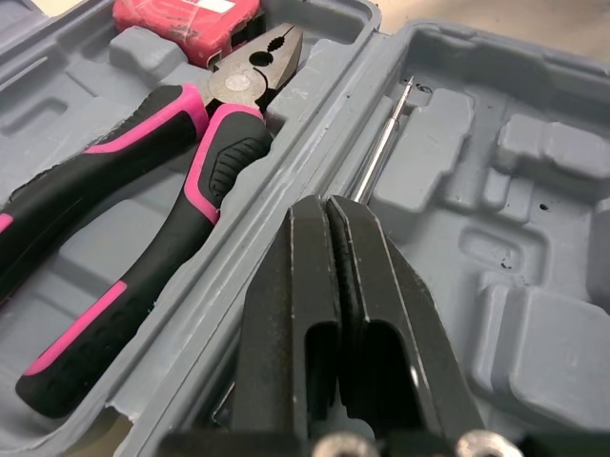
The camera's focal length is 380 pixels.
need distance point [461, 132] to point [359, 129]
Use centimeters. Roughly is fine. Approximately 4cm.
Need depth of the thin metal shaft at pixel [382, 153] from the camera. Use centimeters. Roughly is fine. Approximately 13cm.
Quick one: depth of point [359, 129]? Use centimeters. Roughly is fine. Approximately 13cm.
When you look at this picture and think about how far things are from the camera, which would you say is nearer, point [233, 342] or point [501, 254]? Point [233, 342].
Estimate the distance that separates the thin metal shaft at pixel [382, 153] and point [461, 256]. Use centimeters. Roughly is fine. Approximately 4cm.
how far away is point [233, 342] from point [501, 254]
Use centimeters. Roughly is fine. Approximately 8cm.
